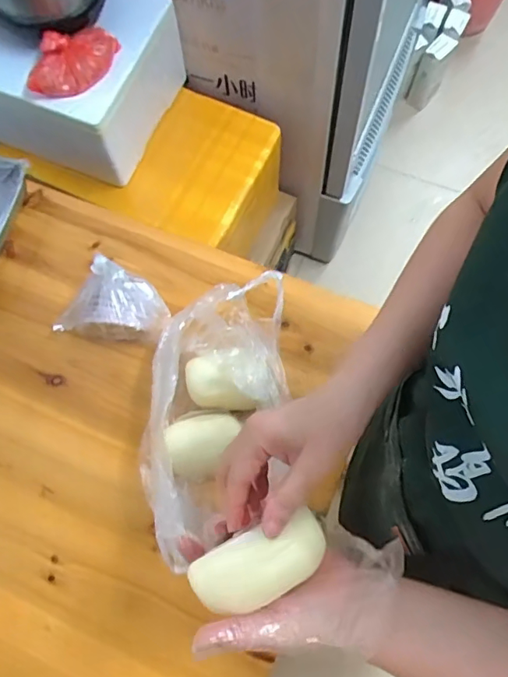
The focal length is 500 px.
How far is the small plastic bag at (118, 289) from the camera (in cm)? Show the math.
Edges: (82, 286), (160, 331)
True size: about 11.0 cm
Apparent size = sqrt((160 - 82)^2 + (331 - 286)^2) = 90 px
Distance from the camera = focal length * true size / apparent size = 500 * 11.0 / 90 = 61.1 cm
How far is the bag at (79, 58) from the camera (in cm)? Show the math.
Edges: (26, 86), (119, 44)
True size: about 14.6 cm
Apparent size = sqrt((119 - 26)^2 + (86 - 44)^2) = 102 px
Distance from the camera = focal length * true size / apparent size = 500 * 14.6 / 102 = 71.6 cm
